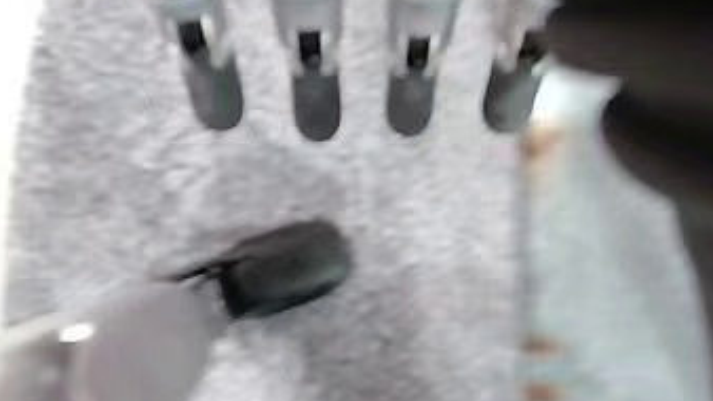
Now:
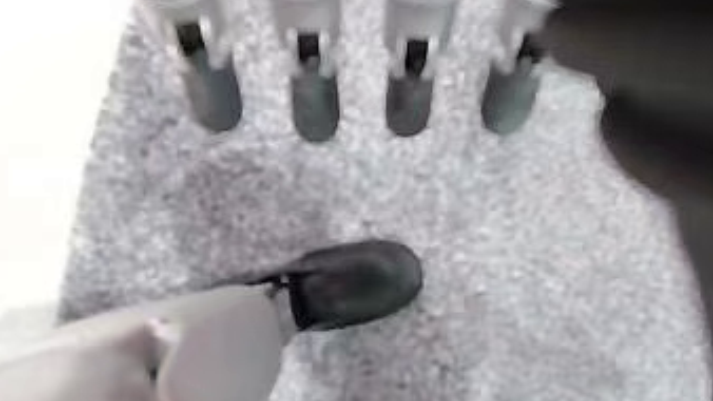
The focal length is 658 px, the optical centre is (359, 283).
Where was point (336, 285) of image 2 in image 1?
[267, 271]
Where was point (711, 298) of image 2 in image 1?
on the gripper
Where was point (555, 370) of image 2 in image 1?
[495, 330]
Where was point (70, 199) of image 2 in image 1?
[6, 213]
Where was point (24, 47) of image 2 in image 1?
out of view
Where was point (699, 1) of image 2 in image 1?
on the gripper
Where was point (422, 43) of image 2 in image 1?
on the gripper
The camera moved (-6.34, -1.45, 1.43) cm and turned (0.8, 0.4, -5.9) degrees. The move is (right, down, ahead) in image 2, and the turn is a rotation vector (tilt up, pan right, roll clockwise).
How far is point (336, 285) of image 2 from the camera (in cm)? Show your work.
In image 1: (267, 271)
Lens distortion: small
Without the rotation = (267, 271) rotated by (-0.8, -0.4, 5.9) degrees = (264, 271)
Parallax in x = 264 − 336 = -72 px
Pixels from centre = 264 − 359 = -95 px
Depth = (focal length × move right − pixels from centre × move ahead) / parallax = (658 × (-6.34) − (-95) × 1.43) / (-72) = (-4171.72 − (-135.85)) / (-72) = -4035.87 / (-72) = 56.1 cm
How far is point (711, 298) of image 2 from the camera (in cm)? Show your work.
In image 1: it moves with the camera, so can't triangulate
Estimated depth ≈ 5.9 cm
